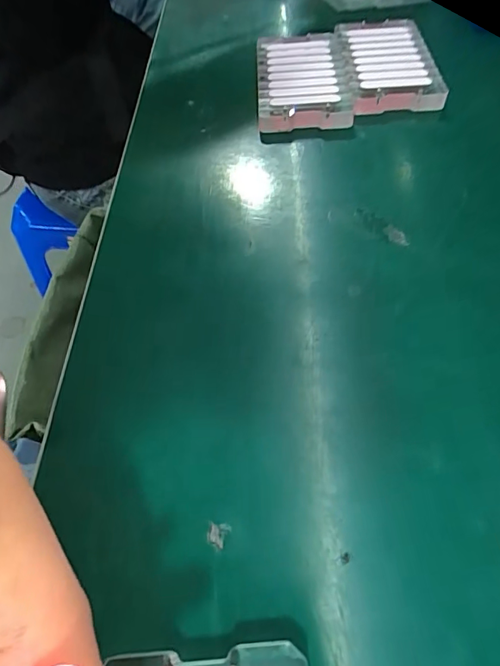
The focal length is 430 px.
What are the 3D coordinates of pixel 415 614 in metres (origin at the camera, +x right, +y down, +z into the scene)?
(0.057, 0.097, 0.150)

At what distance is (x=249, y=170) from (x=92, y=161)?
1.455 feet

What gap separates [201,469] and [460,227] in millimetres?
196

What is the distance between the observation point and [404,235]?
0.814 feet

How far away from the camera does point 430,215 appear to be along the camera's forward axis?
0.253 metres

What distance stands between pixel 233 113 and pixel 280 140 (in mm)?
51

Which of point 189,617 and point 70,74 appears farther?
point 70,74

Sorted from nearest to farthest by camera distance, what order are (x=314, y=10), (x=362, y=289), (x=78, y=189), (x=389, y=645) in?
(x=389, y=645)
(x=362, y=289)
(x=314, y=10)
(x=78, y=189)

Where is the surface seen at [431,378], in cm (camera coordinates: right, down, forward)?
(8.3, 2.1, 19.8)

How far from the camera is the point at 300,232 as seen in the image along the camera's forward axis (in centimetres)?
25.4

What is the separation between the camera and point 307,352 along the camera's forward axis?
0.211 meters

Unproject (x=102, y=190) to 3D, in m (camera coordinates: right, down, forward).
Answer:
(-0.220, -0.213, 0.646)

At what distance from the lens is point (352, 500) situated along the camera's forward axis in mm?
172

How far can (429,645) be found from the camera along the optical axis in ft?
0.475

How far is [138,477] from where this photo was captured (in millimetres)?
182

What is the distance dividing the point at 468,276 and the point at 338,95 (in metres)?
0.176

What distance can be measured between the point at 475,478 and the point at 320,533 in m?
0.066

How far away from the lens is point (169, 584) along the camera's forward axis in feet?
0.519

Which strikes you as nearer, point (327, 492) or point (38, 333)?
point (327, 492)

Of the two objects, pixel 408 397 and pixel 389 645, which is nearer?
pixel 389 645

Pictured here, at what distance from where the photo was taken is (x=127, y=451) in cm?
19.0

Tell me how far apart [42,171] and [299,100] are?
1.662 ft

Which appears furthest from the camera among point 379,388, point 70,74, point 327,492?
point 70,74
